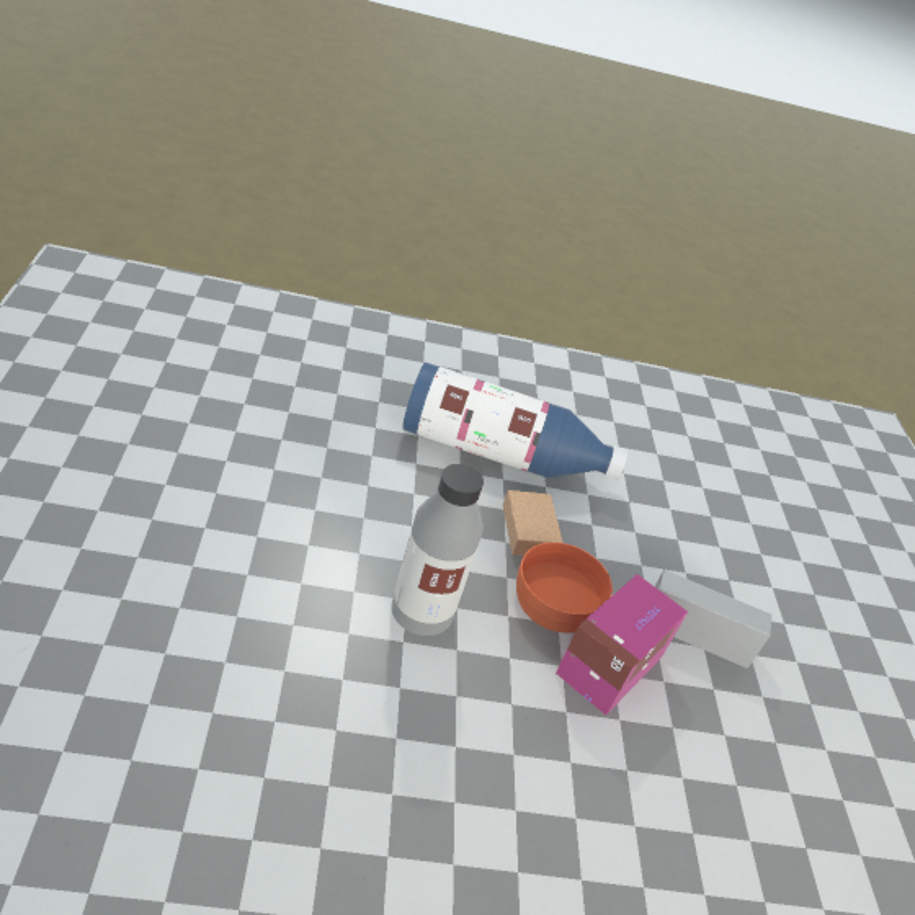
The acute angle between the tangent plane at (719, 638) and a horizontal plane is 90°.
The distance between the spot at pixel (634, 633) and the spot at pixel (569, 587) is 10 centimetres.
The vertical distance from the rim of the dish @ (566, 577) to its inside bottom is 2 centimetres.
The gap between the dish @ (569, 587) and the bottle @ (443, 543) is 5 centimetres.
